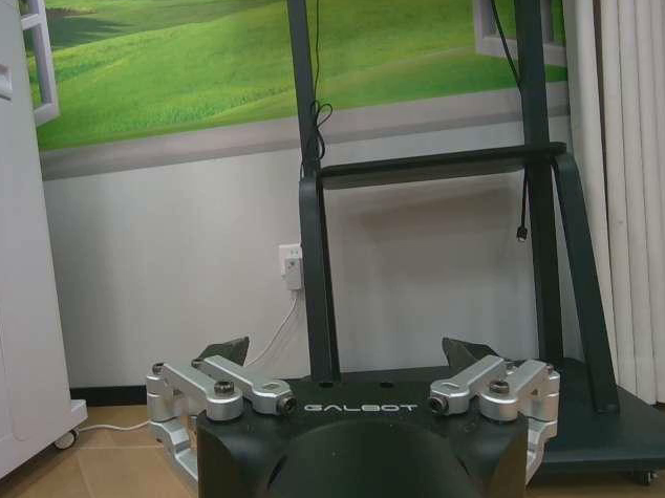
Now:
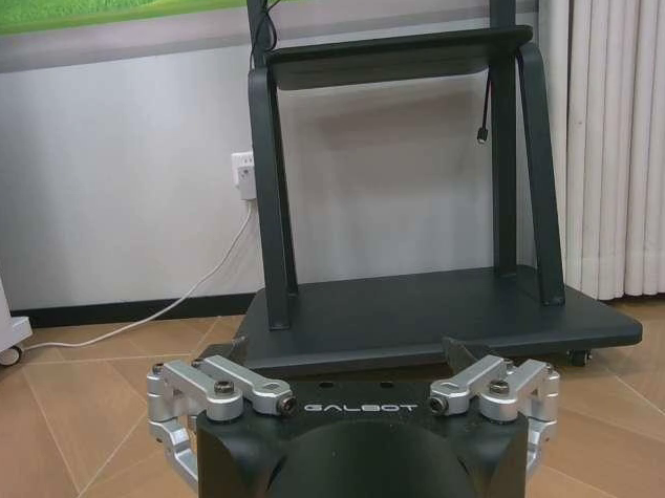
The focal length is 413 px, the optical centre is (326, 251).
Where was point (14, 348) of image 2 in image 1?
[71, 432]
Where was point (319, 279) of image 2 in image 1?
[361, 367]
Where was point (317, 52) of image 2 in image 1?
[363, 169]
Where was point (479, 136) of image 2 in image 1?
[519, 235]
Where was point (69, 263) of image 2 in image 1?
[124, 345]
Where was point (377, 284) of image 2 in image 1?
[419, 376]
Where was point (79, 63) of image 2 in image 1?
[148, 166]
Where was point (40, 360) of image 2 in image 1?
[92, 444]
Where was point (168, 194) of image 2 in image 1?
[219, 282]
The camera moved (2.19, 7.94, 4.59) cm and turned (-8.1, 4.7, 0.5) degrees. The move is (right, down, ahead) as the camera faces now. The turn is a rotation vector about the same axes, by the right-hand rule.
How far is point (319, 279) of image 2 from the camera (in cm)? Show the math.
In image 1: (361, 367)
Lens distortion: small
With the camera's turn undone = (361, 367) rotated by (8.1, -4.7, -0.5) degrees = (327, 306)
Shift in y = 306 − 279 = 27 px
Pixels from centre = 306 − 251 = 55 px
Depth = (focal length × move down − pixels from centre × move ahead) / shift = (413 × 7.94 − 55 × 4.59) / 27 = (3279.22 − 252.45) / 27 = 3026.77 / 27 = 112.1 cm
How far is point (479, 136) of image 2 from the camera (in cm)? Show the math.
In image 1: (519, 235)
Lens distortion: small
With the camera's turn undone = (519, 235) rotated by (8.1, -4.7, -0.5) degrees = (481, 176)
Shift in y = 176 − 136 = 40 px
Pixels from centre = 176 − 251 = -75 px
Depth = (focal length × move down − pixels from centre × move ahead) / shift = (413 × 7.94 − (-75) × 4.59) / 40 = (3279.22 − (-344.25)) / 40 = 3623.47 / 40 = 90.6 cm
